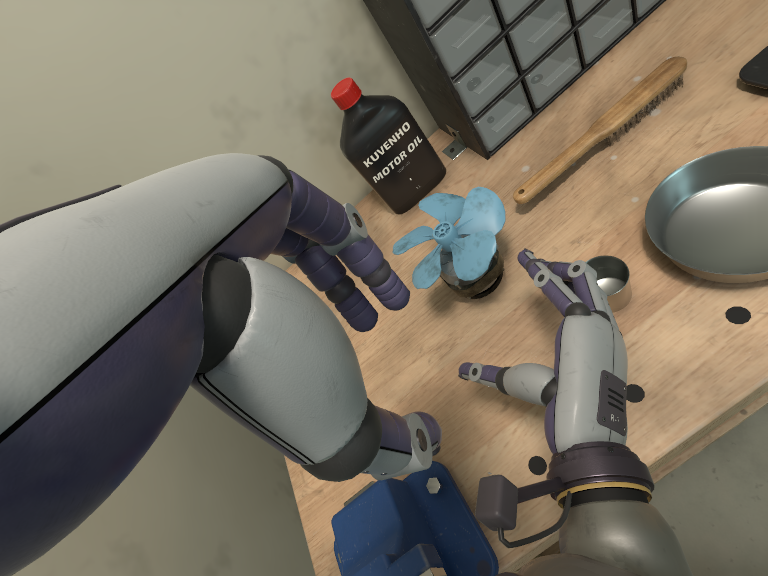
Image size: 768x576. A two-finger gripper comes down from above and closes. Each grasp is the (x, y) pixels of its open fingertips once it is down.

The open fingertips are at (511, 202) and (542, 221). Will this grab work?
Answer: No

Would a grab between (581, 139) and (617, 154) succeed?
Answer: Yes

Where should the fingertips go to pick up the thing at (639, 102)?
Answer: [[583, 131], [625, 152]]

